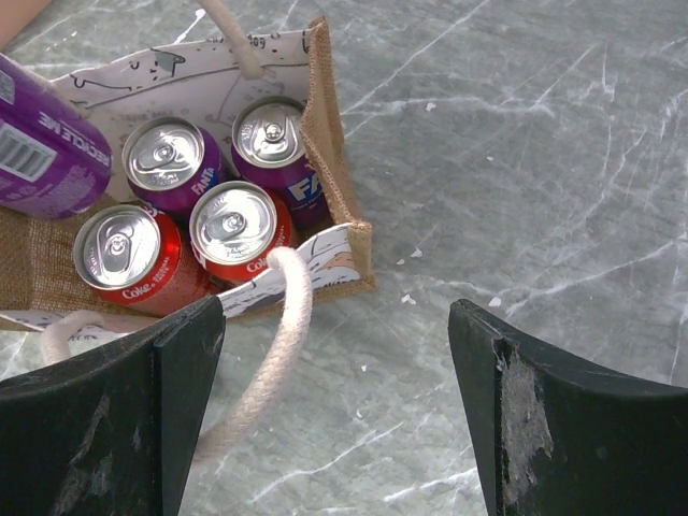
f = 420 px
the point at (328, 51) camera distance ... 25.1 centimetres.
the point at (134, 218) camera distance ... 26.1 centimetres.
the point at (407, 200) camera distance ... 38.2 centimetres.
